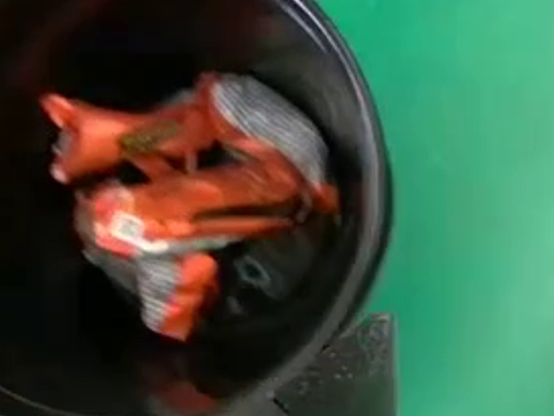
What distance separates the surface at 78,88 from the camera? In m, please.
0.273 m or so.
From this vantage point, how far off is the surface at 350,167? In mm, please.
264 mm from the camera.
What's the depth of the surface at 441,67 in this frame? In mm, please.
I'd estimate 296 mm.
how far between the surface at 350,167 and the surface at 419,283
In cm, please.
Roughly 6.6 cm.
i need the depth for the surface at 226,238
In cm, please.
Roughly 25.1 cm.
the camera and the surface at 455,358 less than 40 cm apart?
Yes.
